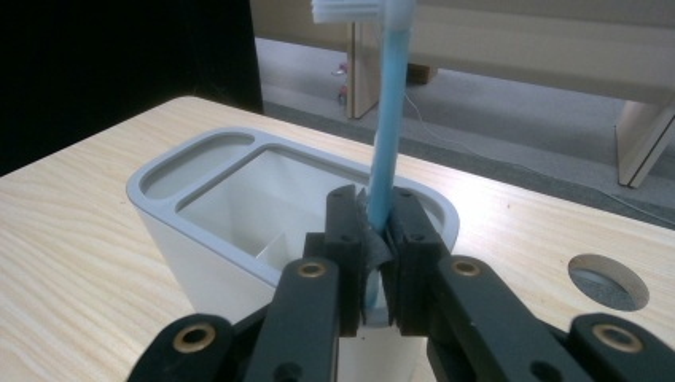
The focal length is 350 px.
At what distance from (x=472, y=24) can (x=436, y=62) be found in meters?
0.20

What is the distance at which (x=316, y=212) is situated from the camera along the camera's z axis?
20.5cm

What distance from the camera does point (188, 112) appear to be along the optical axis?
46.8cm

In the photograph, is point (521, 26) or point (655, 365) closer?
point (655, 365)

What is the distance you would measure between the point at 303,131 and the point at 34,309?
29.5cm

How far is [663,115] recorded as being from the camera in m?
1.16

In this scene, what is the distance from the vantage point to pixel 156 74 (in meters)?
1.02

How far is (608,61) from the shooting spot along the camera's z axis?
1.14 metres

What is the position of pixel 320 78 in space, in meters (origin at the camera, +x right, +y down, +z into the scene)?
(-0.102, -0.708, 2.186)

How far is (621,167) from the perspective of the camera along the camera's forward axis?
1.39 metres

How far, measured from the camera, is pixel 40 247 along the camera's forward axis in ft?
0.93

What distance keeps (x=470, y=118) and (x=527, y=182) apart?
0.54 metres

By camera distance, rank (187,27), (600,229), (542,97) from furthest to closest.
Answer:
(542,97) → (187,27) → (600,229)

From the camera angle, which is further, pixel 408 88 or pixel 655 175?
pixel 408 88

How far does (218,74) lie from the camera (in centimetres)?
112.8

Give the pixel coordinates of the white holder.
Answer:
(238,207)

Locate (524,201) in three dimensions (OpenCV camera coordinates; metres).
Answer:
(0.172, 0.010, 0.315)

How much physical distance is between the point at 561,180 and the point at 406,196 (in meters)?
1.57
